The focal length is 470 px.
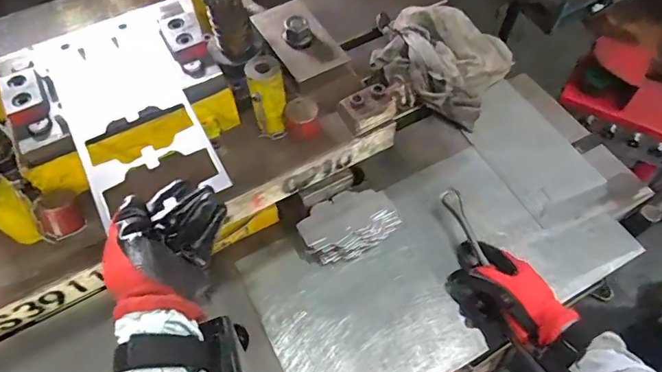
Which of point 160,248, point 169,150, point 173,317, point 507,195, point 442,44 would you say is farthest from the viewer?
point 442,44

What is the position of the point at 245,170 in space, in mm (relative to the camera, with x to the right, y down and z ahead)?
(-102, -19, 565)

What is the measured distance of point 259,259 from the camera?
2.074 ft

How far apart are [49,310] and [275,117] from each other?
33.4 cm

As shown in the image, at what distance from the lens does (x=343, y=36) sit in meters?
1.081

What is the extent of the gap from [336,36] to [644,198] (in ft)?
2.301

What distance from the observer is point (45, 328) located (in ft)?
1.722

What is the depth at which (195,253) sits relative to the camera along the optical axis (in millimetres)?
432

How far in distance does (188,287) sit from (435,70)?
54.5 cm

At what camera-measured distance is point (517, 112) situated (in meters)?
0.750

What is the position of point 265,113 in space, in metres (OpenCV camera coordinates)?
(-0.077, -0.086, 0.555)

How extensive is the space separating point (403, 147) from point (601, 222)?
29.9 centimetres

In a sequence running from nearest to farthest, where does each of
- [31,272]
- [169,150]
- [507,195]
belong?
[169,150], [31,272], [507,195]

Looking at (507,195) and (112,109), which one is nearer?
(112,109)

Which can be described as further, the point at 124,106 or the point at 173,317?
the point at 124,106

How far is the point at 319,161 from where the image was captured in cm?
58.9

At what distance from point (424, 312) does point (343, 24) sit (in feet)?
2.341

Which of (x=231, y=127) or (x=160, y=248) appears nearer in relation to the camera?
(x=160, y=248)

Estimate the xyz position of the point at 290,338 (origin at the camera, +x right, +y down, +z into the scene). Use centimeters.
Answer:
(-5.0, 19.0, 58.2)

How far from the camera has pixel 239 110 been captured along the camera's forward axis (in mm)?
604

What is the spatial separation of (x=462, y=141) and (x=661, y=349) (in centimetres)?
79.2

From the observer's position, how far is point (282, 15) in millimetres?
666

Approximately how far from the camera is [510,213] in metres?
0.674
